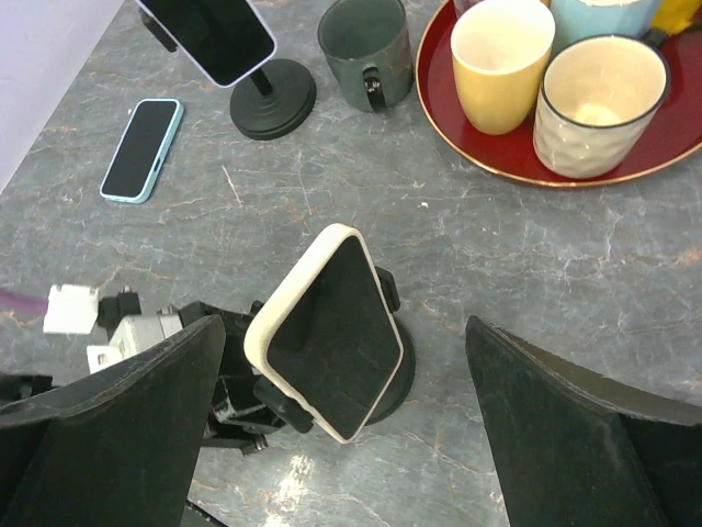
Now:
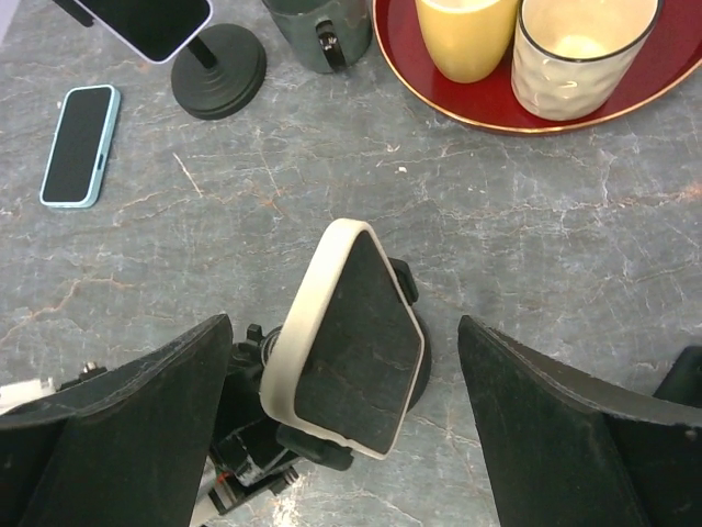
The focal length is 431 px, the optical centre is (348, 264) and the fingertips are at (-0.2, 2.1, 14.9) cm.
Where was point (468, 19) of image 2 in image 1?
[497, 80]
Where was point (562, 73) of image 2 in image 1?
[576, 136]
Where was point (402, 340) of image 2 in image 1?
[384, 344]
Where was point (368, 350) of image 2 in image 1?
[353, 344]
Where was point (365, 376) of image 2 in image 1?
[346, 365]
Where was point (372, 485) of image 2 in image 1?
[357, 491]
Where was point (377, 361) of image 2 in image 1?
[359, 356]
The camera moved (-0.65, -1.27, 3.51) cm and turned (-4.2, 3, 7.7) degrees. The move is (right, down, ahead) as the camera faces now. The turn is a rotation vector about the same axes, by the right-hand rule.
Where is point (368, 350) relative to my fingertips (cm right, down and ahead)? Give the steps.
Same point in image 1: (353, 344)
Lens distortion: small
Without the rotation = (353, 344) rotated by (4.2, -3, -7.7) degrees = (339, 312)
Disparity in y = 312 - 350 = -38 px
Pixels from centre = 312 - 264 = 48 px
Depth = (focal length * move down - pixels from centre * move ahead) / disparity = (431 * (-1.27) - 48 * 3.51) / (-38) = (-547.37 - 168.48) / (-38) = -715.85 / (-38) = 18.8 cm
Right of the camera = (x - centre x) * depth / focal length = (368 - 348) * 18.8 / 431 = 0.9 cm
Down from the camera = (y - centre y) * depth / focal length = (350 - 264) * 18.8 / 431 = 3.8 cm
Offset = (right, down, depth) - fingertips = (0.9, 3.8, 18.8) - (-0.2, 2.1, 14.9) = (1.1, 1.7, 3.9) cm
Would the fingertips close on that exact spot? no
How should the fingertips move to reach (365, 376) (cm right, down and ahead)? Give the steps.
Same point in image 1: (346, 365)
Lens distortion: small
Without the rotation = (346, 365) rotated by (4.2, -3, -7.7) degrees = (335, 333)
Disparity in y = 333 - 376 = -43 px
Pixels from centre = 333 - 264 = 69 px
Depth = (focal length * move down - pixels from centre * move ahead) / disparity = (431 * (-1.27) - 69 * 3.51) / (-43) = (-547.37 - 242.19) / (-43) = -789.56 / (-43) = 18.4 cm
Right of the camera = (x - centre x) * depth / focal length = (365 - 348) * 18.4 / 431 = 0.7 cm
Down from the camera = (y - centre y) * depth / focal length = (376 - 264) * 18.4 / 431 = 4.8 cm
Offset = (right, down, depth) - fingertips = (0.7, 4.8, 18.4) - (-0.2, 2.1, 14.9) = (0.9, 2.7, 3.5) cm
Would the fingertips close on that exact spot? no
